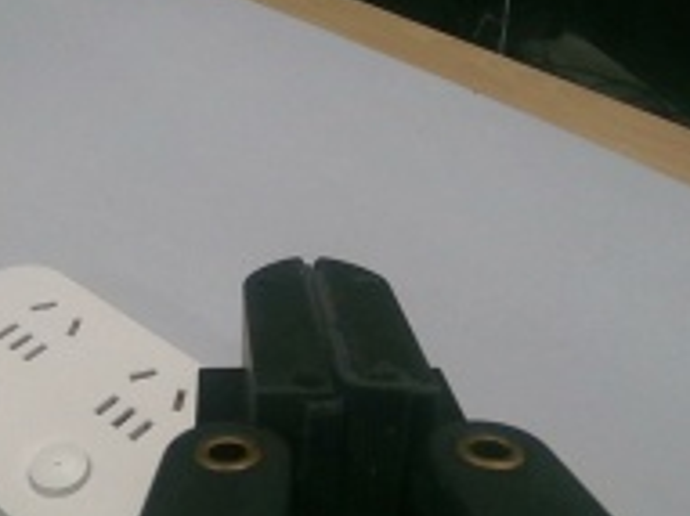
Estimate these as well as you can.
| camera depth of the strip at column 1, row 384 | 206 mm. |
